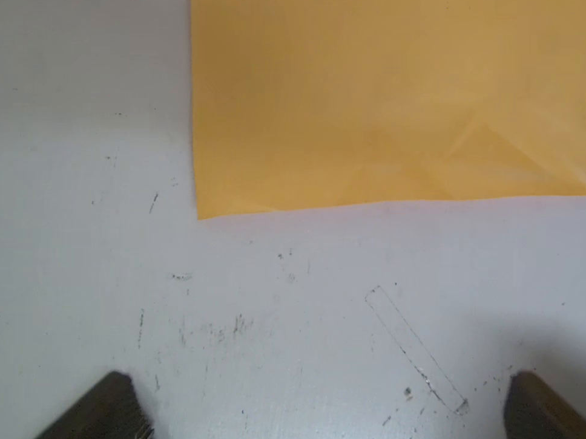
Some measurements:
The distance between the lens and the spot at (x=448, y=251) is 26.0 centimetres.
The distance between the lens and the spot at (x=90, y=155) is 25.7 centimetres.
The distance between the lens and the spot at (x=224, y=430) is 25.3 centimetres.
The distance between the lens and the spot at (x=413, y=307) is 25.8 centimetres.
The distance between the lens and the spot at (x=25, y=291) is 25.2 centimetres.
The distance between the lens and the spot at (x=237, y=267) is 25.7 centimetres.
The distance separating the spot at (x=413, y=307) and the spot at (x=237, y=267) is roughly 11.2 centimetres.
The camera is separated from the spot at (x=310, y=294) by 25.8 centimetres.
